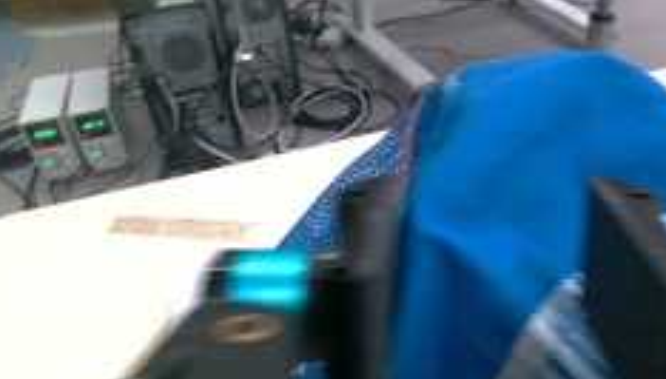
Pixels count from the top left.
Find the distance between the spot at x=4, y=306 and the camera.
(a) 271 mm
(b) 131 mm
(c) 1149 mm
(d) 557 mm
a
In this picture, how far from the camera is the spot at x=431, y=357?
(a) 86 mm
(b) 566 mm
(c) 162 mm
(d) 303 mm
a
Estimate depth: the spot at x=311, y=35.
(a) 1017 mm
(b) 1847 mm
b
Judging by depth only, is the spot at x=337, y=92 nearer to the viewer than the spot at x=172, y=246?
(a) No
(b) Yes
a
